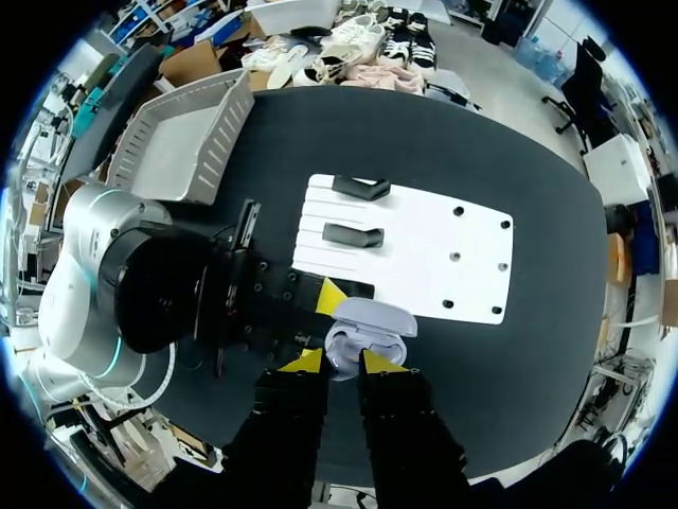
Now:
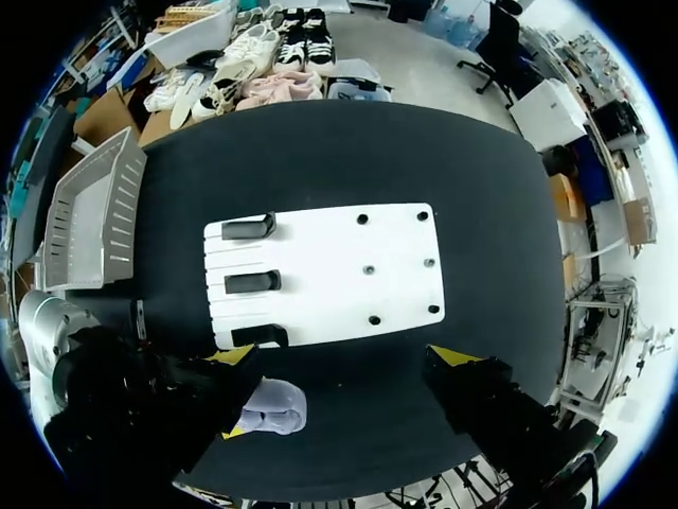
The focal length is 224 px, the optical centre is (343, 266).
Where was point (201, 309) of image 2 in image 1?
[284, 249]
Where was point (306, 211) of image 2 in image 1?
[412, 189]
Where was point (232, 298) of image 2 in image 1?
[322, 247]
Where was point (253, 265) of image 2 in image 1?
[353, 222]
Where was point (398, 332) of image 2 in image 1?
[463, 322]
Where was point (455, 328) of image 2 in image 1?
[508, 335]
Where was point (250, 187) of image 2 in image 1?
[362, 154]
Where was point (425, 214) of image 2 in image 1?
[508, 224]
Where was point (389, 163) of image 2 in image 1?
[485, 171]
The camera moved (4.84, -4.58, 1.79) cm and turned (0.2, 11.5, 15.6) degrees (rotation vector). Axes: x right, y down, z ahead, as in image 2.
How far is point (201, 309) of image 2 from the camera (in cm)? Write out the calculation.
Match in image 1: (284, 249)
Lens distortion: too large to triangulate
Estimated depth: about 24.4 cm
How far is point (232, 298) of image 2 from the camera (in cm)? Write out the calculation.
Match in image 1: (322, 247)
Lens distortion: too large to triangulate
Estimated depth: about 24.4 cm
